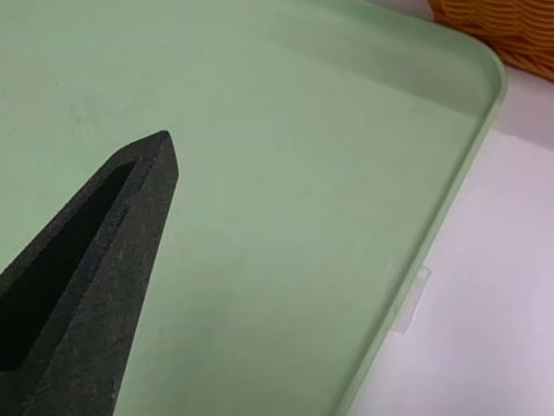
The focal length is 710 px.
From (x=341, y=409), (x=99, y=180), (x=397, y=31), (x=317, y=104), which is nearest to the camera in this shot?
(x=99, y=180)

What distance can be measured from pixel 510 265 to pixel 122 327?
206 mm

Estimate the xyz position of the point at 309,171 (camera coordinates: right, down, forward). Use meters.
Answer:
(0.015, -0.015, 0.303)

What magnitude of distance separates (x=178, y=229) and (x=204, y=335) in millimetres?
48

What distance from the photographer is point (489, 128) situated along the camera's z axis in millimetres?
304

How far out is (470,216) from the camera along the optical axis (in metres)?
0.286

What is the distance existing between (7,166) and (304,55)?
14.1 centimetres

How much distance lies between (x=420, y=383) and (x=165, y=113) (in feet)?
0.542

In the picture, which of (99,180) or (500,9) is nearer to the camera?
(99,180)

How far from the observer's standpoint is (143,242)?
0.106 m

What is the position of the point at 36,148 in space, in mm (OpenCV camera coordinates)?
(-100, -25, 318)

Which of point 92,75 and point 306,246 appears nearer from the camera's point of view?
point 306,246

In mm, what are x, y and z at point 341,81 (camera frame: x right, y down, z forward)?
(31, -60, 335)

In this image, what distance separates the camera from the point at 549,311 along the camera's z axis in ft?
0.844

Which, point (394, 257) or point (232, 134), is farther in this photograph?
point (232, 134)

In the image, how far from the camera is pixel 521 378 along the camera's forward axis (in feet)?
0.795

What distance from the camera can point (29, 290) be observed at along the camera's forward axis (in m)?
0.087

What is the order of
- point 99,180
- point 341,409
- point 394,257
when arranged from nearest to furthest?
point 99,180 < point 341,409 < point 394,257

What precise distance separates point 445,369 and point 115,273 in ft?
0.586

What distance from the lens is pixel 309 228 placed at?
0.935ft

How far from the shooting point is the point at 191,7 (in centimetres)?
37.4

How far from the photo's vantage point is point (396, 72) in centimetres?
33.7
